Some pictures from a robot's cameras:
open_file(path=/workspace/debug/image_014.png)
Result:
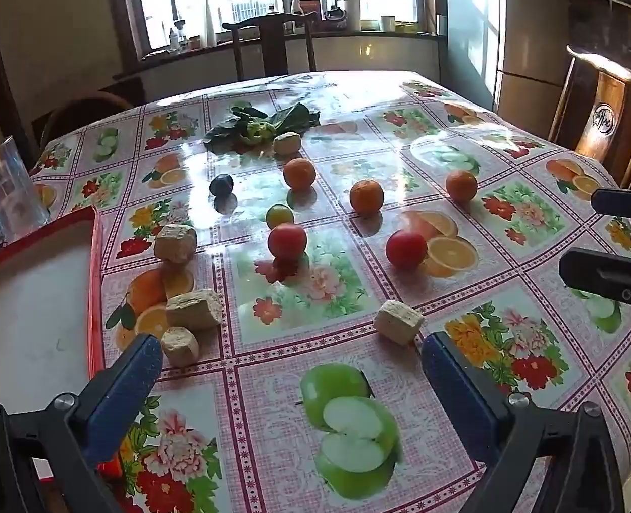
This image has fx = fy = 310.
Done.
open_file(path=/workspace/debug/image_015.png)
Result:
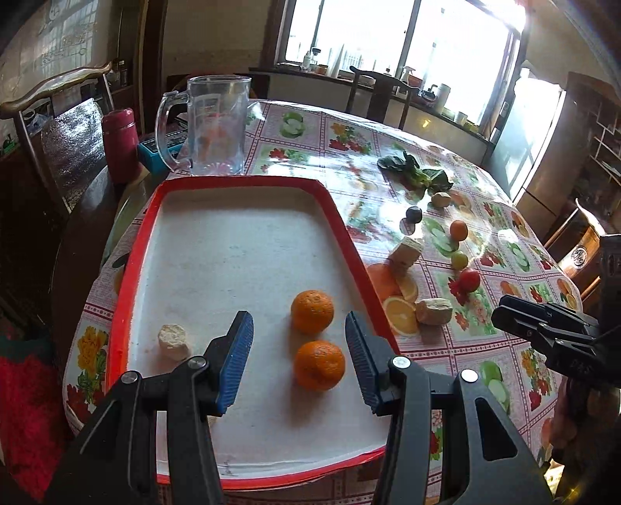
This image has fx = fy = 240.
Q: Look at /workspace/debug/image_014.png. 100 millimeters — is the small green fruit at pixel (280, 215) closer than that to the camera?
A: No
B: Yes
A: A
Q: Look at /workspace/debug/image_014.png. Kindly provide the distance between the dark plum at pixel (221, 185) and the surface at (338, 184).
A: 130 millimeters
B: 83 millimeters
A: A
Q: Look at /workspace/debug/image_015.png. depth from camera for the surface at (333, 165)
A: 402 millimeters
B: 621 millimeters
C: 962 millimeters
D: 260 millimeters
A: A
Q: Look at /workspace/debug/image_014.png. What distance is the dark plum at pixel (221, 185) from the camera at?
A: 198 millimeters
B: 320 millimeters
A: B
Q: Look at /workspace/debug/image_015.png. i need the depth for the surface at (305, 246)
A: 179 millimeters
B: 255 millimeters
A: B
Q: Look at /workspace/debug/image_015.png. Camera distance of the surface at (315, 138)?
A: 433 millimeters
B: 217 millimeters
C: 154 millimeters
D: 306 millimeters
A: A
